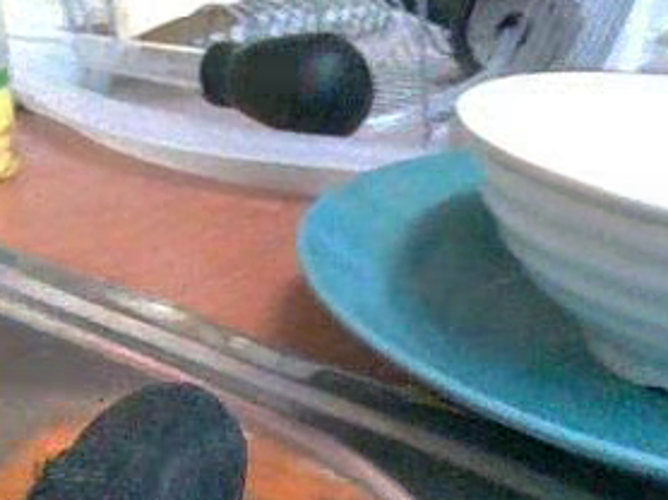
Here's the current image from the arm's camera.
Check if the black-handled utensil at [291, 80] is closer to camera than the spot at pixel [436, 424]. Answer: nope
